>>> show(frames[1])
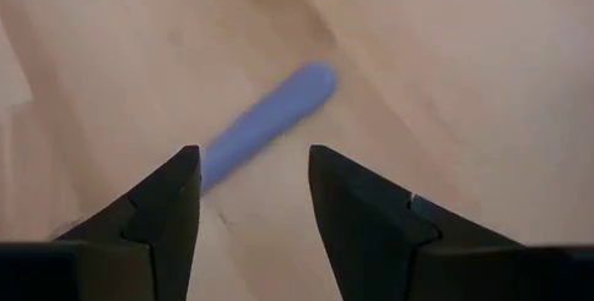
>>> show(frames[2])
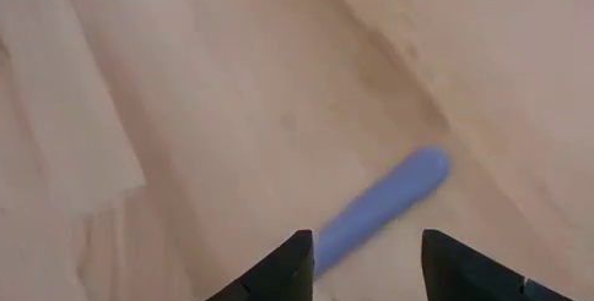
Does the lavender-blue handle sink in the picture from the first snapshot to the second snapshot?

Yes.

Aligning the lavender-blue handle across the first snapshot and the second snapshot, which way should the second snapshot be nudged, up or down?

Up.

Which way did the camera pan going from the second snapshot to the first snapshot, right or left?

Right.

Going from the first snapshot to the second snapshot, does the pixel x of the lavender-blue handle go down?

No.

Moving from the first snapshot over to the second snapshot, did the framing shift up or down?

Up.

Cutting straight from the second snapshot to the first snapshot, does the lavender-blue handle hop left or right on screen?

Left.

